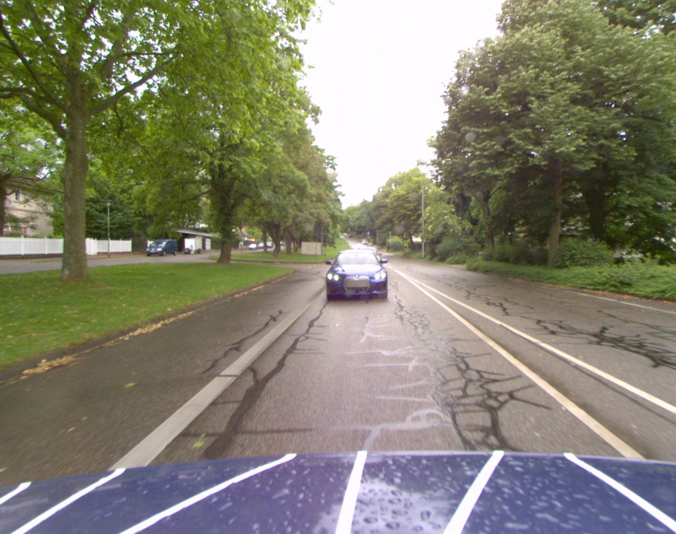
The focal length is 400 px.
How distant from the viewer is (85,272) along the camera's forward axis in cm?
1241

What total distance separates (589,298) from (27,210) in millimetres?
48120

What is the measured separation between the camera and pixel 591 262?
16.2 metres

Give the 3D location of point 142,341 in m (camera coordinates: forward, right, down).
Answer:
(8.22, -3.77, 1.42)

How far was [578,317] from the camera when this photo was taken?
8951 mm

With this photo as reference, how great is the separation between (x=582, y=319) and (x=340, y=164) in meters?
43.8

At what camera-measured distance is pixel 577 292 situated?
14426 millimetres

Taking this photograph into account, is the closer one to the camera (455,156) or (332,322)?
(332,322)

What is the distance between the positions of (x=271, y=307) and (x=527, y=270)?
1303 centimetres

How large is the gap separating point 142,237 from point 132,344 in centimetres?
4962

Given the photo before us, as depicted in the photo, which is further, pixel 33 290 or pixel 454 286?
pixel 454 286

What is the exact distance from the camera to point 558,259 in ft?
55.6

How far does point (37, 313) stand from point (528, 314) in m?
11.2

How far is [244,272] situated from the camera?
21650mm

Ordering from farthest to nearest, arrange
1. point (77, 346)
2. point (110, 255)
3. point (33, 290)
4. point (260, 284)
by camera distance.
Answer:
point (110, 255), point (260, 284), point (33, 290), point (77, 346)

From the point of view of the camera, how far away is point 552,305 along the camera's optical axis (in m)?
10.9

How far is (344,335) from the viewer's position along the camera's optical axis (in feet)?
25.7

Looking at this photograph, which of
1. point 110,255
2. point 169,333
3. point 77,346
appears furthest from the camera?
point 110,255

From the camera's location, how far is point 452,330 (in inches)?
304

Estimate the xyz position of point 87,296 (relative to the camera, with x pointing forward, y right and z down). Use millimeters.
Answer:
(11484, -6735, 761)

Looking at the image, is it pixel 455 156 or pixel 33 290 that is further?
pixel 455 156

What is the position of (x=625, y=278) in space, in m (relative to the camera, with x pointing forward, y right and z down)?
(12.89, 9.66, 0.39)

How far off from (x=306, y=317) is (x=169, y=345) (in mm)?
3360
